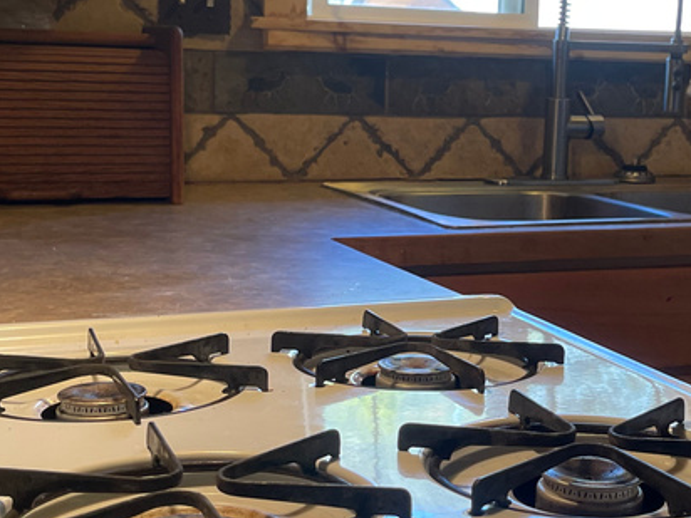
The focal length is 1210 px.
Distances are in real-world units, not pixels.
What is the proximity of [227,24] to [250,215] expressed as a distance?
571 mm

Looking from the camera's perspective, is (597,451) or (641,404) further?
(641,404)

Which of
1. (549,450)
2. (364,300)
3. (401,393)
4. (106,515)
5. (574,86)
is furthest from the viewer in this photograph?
(574,86)

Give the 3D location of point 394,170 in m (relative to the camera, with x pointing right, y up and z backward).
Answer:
(0.10, 0.18, -2.49)

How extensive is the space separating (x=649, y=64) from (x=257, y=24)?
0.90 m

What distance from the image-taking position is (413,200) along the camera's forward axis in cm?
227

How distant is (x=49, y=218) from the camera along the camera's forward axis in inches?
71.8

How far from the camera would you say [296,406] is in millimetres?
834

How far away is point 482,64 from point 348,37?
323 millimetres

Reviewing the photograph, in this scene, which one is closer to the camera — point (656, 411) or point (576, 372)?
point (656, 411)

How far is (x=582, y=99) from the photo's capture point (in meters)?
2.55

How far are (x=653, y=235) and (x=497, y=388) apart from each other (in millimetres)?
953

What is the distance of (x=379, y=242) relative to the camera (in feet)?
5.46

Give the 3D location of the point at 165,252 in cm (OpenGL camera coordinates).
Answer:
(-22, 1, -153)

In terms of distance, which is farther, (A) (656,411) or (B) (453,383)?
(B) (453,383)

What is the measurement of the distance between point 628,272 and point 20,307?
95 cm

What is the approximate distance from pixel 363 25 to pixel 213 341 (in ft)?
5.07

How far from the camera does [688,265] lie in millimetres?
1808

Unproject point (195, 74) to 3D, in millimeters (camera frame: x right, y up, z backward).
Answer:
(-284, 354, -2341)

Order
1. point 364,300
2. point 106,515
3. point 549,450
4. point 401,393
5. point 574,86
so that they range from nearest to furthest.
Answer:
1. point 106,515
2. point 549,450
3. point 401,393
4. point 364,300
5. point 574,86

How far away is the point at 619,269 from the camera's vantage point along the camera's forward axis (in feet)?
5.83

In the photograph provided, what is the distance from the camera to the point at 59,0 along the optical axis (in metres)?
2.24

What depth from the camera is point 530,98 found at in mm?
2564
